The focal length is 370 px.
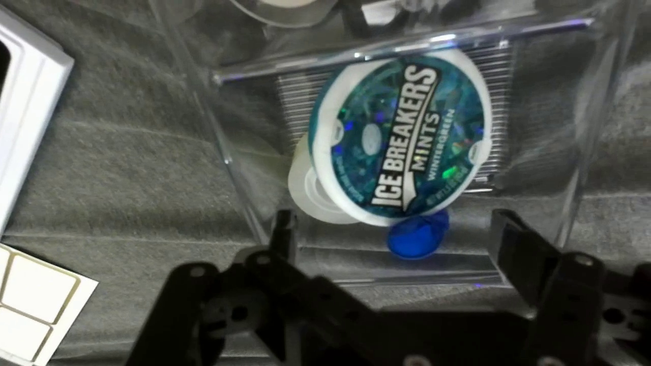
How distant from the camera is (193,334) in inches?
3.34

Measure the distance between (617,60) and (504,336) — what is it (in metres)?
0.144

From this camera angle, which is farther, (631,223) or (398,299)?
(398,299)

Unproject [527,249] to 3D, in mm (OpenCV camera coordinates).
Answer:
(72, 23, 134)

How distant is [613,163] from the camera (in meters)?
0.193

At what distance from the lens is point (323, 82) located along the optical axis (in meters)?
0.181

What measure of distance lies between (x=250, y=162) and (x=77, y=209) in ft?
0.450

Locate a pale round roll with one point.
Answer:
(320, 198)

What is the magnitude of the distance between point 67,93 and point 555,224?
0.931 feet

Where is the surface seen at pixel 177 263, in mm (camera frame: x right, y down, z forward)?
(-113, 60, 284)

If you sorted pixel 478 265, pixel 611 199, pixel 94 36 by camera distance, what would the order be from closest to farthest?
1. pixel 94 36
2. pixel 611 199
3. pixel 478 265

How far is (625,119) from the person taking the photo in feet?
0.583

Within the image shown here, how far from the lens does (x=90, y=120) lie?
0.687 ft

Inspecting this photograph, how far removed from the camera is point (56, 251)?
29.1cm

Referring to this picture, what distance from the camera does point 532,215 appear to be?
0.716ft

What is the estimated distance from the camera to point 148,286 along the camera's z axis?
0.308 meters

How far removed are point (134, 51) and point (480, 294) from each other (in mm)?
262

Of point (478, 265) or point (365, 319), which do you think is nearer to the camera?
point (365, 319)
